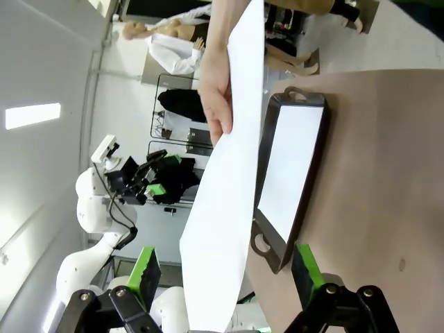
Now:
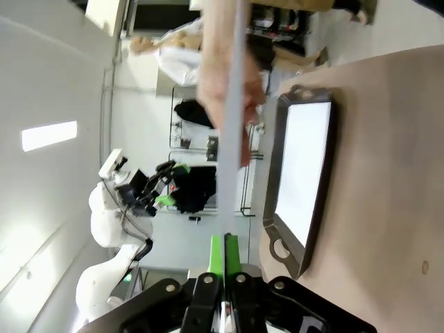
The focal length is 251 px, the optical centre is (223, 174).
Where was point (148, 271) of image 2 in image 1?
[120, 261]
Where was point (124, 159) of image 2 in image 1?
[116, 145]
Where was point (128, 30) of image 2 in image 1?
[121, 13]
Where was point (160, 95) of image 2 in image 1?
[145, 82]
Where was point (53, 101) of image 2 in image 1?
[40, 81]
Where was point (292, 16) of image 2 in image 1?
[287, 16]
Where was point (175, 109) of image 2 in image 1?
[158, 98]
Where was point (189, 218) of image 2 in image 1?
[165, 209]
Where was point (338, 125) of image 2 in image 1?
[329, 129]
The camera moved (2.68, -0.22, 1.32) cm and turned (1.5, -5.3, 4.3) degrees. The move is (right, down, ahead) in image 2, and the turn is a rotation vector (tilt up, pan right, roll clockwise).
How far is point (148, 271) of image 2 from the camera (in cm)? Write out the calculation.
In image 1: (120, 261)
Lens distortion: too large to triangulate
Depth by eye ≈ 484.6 cm
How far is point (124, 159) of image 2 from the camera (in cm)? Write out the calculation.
In image 1: (116, 145)
Lens distortion: too large to triangulate
Depth by eye ≈ 55.8 cm
